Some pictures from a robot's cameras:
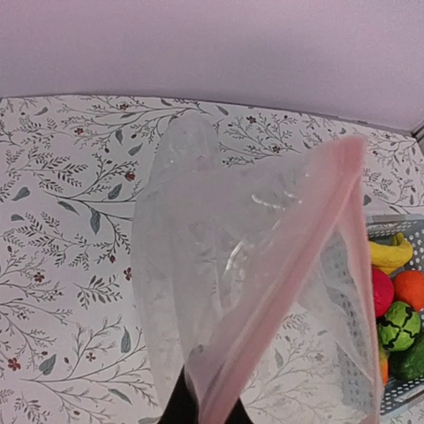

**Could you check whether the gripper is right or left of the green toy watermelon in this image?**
Left.

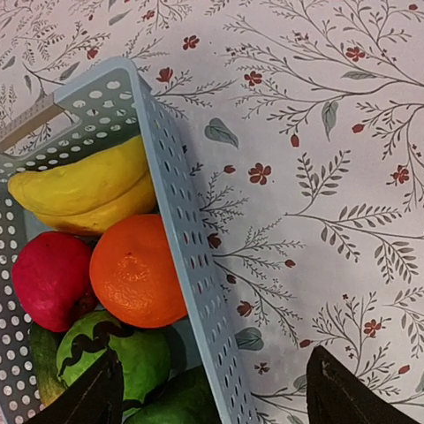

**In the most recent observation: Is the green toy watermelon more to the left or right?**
Left.

